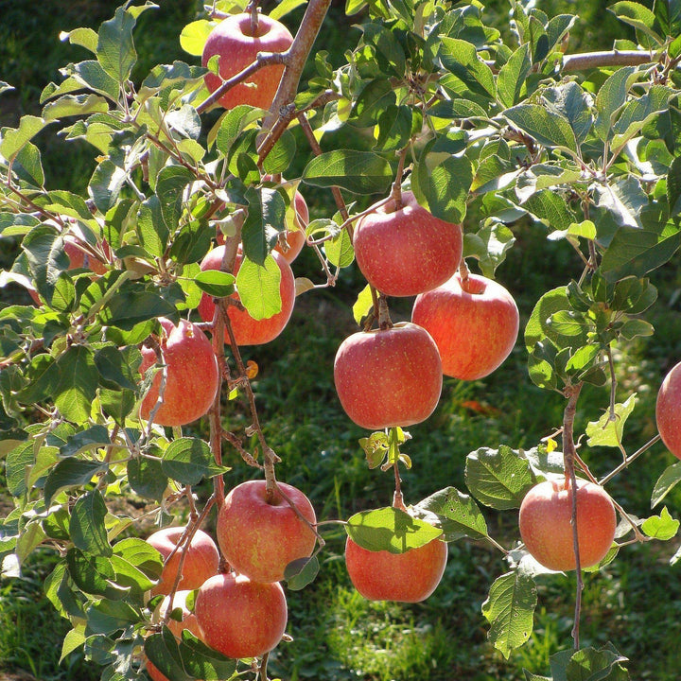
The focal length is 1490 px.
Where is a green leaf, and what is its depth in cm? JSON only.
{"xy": [390, 531], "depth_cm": 116.4}
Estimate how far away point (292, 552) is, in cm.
121.1
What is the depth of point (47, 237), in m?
1.016
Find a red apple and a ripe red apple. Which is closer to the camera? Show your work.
Red apple: at (469, 324), depth: about 128.2 cm
Ripe red apple: at (406, 248), depth: about 112.5 cm
Depths: 112.5 < 128.2
Answer: ripe red apple
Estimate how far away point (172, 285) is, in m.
1.034
